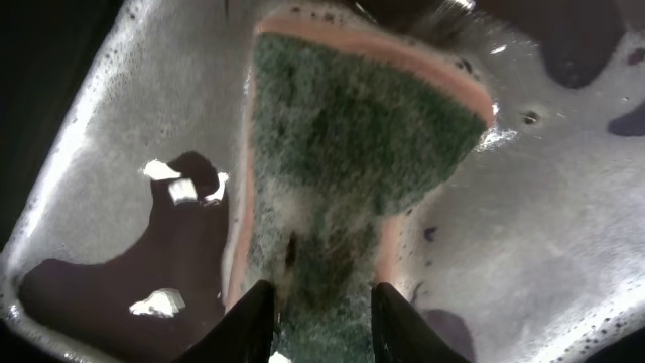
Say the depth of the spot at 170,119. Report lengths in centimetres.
9.5 cm.
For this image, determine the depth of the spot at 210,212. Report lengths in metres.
0.105 m.
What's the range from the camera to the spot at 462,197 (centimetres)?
9.7 cm.
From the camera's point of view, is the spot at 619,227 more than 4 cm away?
Yes.
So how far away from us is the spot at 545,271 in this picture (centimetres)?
10.2 cm.
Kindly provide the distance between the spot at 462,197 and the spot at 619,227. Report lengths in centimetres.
4.7 cm.
